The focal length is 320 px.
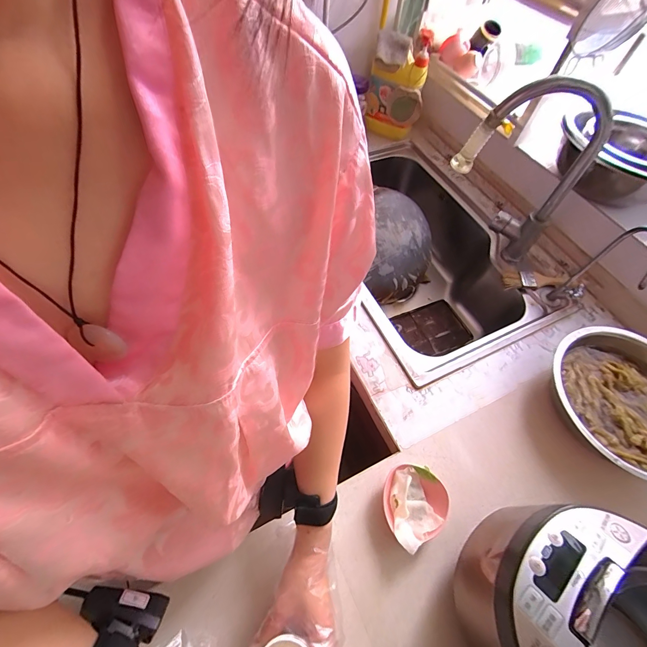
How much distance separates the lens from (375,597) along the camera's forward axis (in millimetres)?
426

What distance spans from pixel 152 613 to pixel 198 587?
0.424 feet

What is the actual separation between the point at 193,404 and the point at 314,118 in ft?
0.58

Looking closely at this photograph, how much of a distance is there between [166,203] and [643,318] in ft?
2.91

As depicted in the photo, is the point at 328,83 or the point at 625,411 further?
the point at 625,411

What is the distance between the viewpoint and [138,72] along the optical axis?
12.6cm

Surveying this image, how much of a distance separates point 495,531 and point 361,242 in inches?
15.70

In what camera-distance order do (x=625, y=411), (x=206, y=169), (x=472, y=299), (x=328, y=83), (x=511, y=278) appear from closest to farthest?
1. (x=206, y=169)
2. (x=328, y=83)
3. (x=625, y=411)
4. (x=511, y=278)
5. (x=472, y=299)

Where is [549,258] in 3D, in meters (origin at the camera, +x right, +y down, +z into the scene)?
(0.532, -0.154, 0.760)

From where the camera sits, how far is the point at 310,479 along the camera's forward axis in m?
0.38

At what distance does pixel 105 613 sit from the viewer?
0.29 metres

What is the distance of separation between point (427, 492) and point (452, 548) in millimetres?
77

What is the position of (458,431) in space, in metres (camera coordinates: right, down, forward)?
(0.229, 0.183, 0.546)

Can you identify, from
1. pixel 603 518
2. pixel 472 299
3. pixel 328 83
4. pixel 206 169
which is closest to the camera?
pixel 206 169

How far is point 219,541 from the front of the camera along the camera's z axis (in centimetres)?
32.7

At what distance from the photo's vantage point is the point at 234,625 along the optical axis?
0.43m

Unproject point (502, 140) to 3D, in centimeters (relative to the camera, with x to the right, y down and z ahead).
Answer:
(43.5, -44.2, 78.2)

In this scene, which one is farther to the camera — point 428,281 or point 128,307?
point 428,281

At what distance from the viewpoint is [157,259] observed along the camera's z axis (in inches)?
5.95

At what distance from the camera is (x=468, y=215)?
839mm

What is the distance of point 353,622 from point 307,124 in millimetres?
546

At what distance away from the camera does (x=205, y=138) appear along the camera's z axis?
0.14 metres

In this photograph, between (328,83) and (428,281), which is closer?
(328,83)
